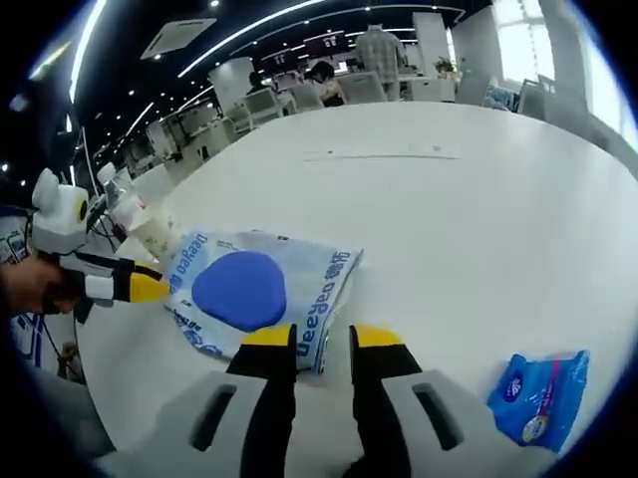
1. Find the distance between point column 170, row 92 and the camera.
3468 millimetres
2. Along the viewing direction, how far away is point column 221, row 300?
167 millimetres
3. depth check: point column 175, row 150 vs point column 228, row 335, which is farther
point column 175, row 150
